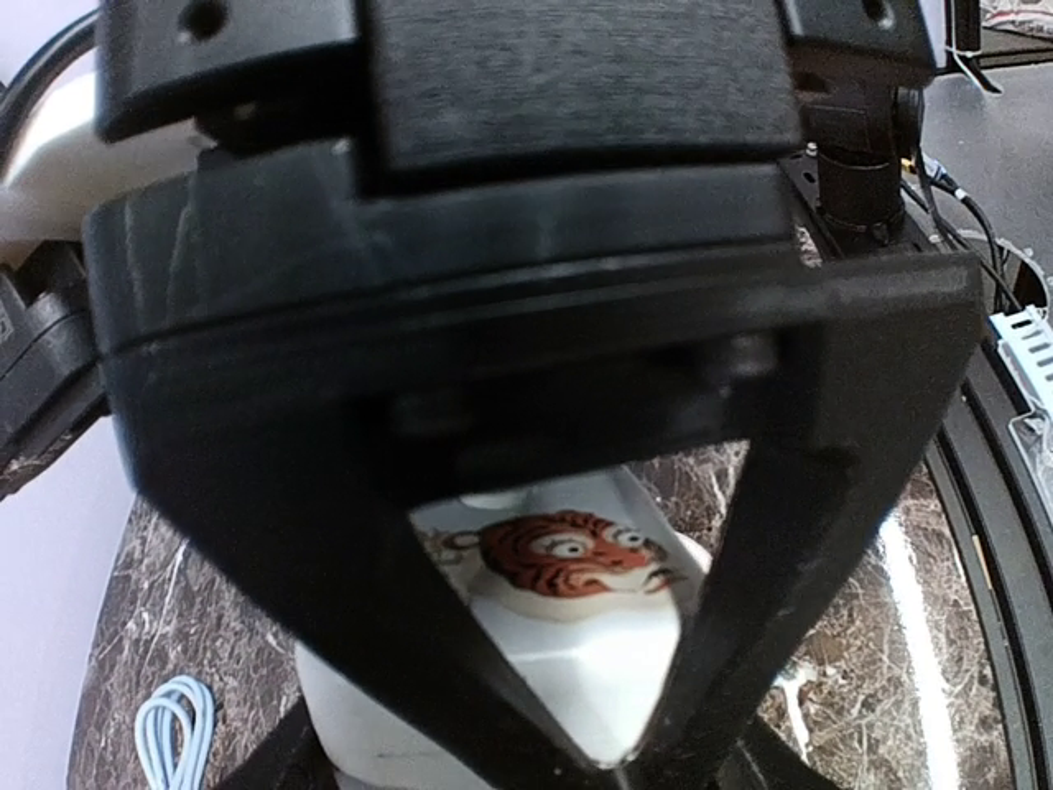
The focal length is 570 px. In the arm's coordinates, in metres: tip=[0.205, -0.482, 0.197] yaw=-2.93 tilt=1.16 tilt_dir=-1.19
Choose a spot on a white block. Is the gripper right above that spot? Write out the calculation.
White block: at (568, 660)
Where the gripper would land: (671, 748)
Gap right in the image: about 0.020 m (measured parallel to the ground, though from here the point appears left of the landing spot)
Gap up in the image: about -0.003 m
Image right, in the arm's axes = (cos(yaw), sin(yaw)) = (cos(-2.93), sin(-2.93)) = (-0.978, -0.210)
Image up, in the arm's axes = (-sin(yaw), cos(yaw)) = (0.210, -0.978)
Move = gap right * image right + gap up * image up = 0.020 * (-0.978, -0.210) + (-0.003) * (0.210, -0.978) = (-0.020, -0.001) m
New position = tip + move = (0.205, -0.482) + (-0.020, -0.001) = (0.185, -0.483) m
Distance to move = sqrt((-0.020)^2 + (-0.001)^2) = 0.02002 m
Lined up (within 0.02 m)? 0.02002 >= 0.02, so no
